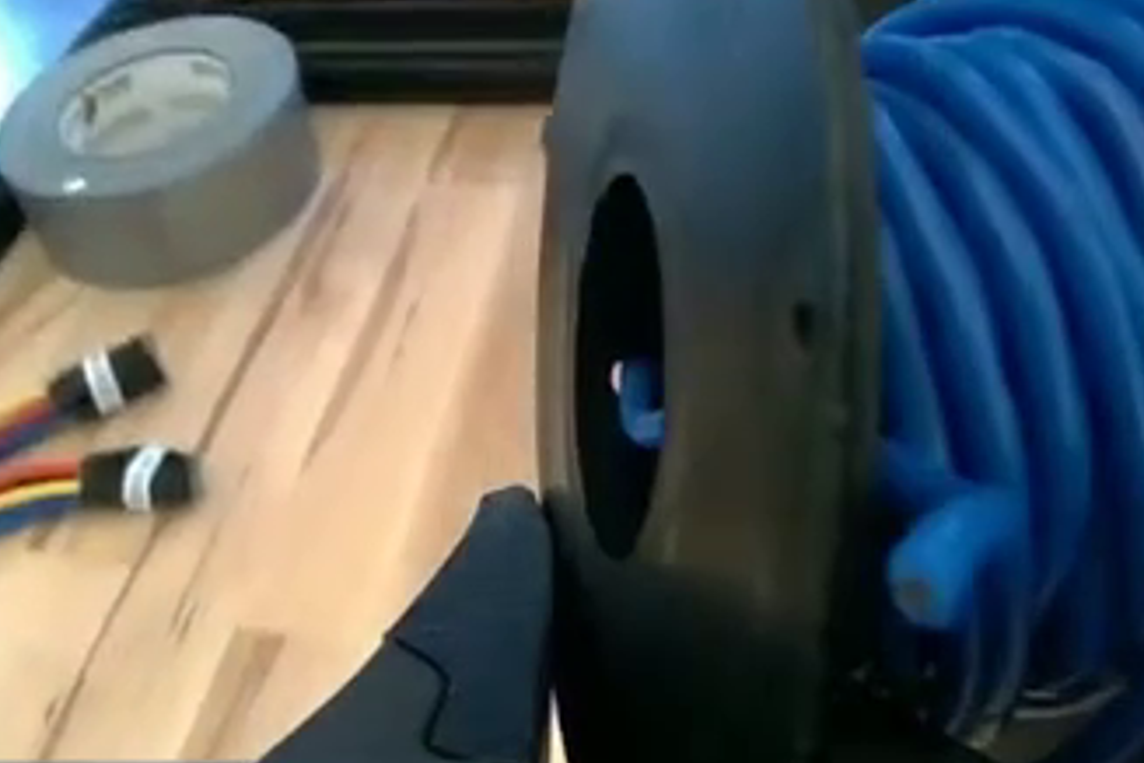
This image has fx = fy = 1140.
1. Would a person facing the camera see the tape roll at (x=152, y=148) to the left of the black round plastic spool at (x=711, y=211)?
No
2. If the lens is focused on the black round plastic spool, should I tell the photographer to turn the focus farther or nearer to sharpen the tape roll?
Farther
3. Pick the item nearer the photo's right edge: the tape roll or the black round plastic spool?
The black round plastic spool
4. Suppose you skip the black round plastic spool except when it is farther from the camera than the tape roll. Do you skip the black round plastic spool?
Yes
